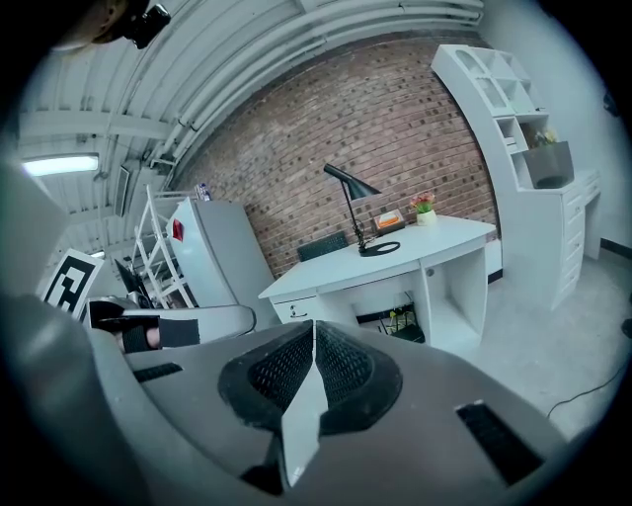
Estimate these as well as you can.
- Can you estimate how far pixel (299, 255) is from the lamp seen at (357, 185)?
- Roughly 78.3 centimeters
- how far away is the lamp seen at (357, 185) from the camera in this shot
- Roughly 64.8 centimeters
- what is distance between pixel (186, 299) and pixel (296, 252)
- Roughly 106.8 centimeters
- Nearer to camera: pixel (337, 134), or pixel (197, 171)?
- Pixel (337, 134)
